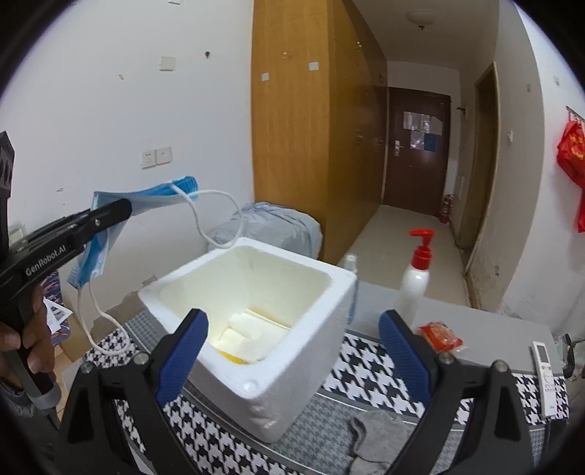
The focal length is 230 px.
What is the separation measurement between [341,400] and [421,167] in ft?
12.07

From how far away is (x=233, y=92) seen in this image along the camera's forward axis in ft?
3.82

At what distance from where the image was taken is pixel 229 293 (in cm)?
30.6

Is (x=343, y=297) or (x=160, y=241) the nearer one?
(x=343, y=297)

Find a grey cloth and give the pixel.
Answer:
[369,435]

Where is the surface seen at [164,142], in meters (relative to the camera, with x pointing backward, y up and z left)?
(-0.913, 0.541, 0.656)

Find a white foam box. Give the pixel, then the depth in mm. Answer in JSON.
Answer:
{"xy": [256, 380], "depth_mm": 127}

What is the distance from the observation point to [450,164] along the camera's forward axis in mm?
2675

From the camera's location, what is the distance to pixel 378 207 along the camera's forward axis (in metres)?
3.39

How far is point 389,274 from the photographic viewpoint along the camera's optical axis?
1.80 metres

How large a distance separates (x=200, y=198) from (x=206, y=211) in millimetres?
99

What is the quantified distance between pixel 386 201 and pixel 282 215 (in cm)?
269.7

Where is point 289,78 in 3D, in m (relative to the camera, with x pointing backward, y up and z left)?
(-1.119, 1.083, 0.022)

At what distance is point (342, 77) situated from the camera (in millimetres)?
1159

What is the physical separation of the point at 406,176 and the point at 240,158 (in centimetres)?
285.5

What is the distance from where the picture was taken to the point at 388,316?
97mm

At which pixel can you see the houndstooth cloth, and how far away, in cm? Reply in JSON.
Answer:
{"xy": [358, 362], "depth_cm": 30.3}

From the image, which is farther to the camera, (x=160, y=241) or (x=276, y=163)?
(x=276, y=163)

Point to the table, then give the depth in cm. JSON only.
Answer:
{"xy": [475, 322], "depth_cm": 33.3}

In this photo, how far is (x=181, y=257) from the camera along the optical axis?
121.2 centimetres

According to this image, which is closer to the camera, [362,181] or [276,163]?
[276,163]
